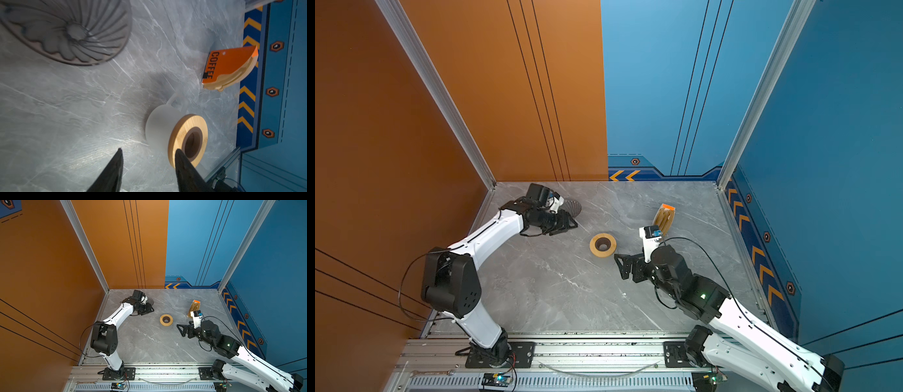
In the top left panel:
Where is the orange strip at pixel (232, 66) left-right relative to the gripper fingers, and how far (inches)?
9.5 right
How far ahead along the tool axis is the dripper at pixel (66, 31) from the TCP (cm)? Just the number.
12.1
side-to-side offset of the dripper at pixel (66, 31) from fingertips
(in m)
0.121 left
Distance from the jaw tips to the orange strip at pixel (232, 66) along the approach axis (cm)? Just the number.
24.0
